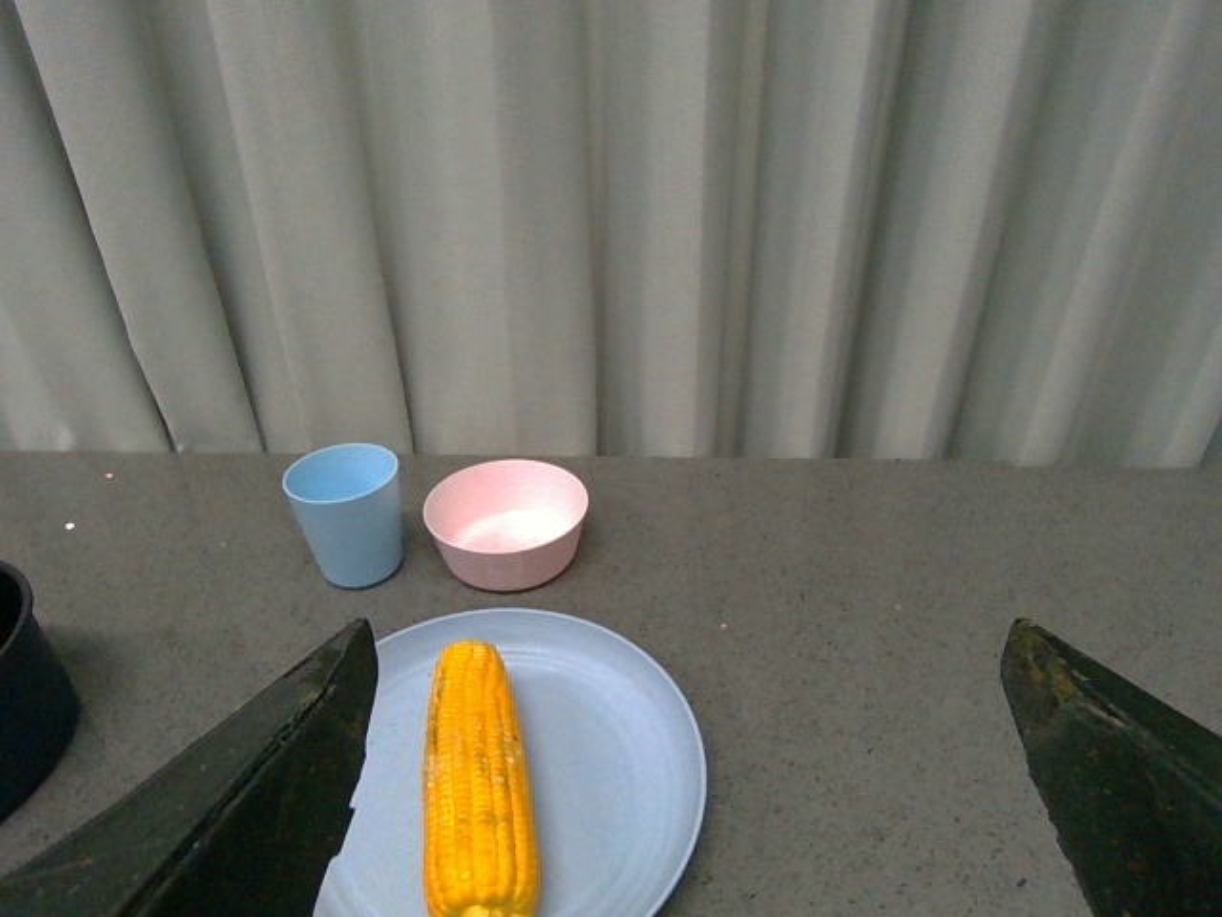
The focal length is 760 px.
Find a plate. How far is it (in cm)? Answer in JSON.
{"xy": [608, 725], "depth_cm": 42.8}
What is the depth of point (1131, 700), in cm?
8.0
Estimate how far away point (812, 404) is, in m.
0.687
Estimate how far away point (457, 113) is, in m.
0.553
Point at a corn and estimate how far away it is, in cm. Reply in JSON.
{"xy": [482, 851], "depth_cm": 31.7}
